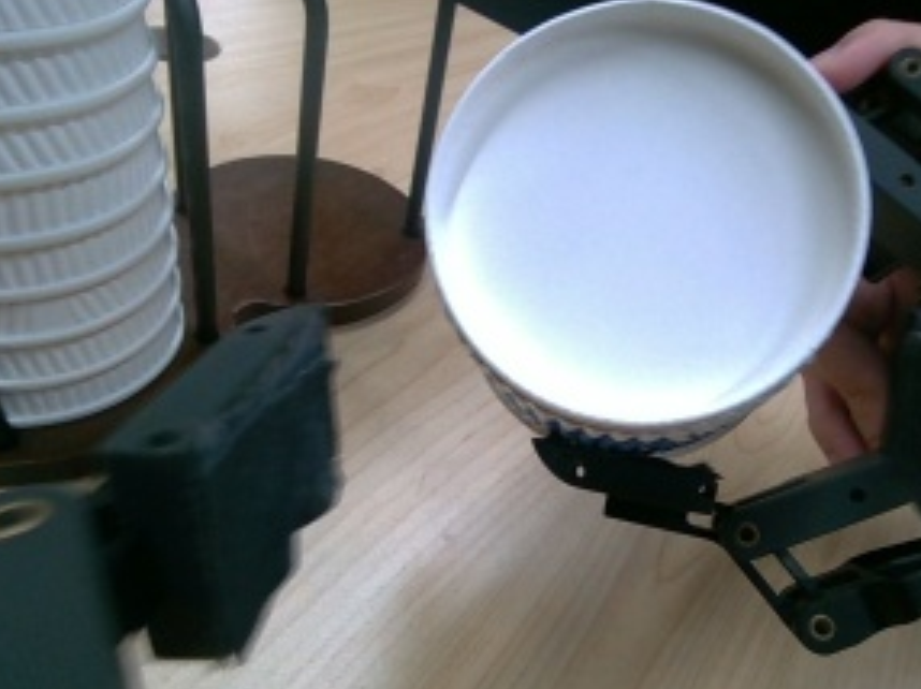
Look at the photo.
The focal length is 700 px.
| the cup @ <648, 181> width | 59 mm. |
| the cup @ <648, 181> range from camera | 97 mm. |
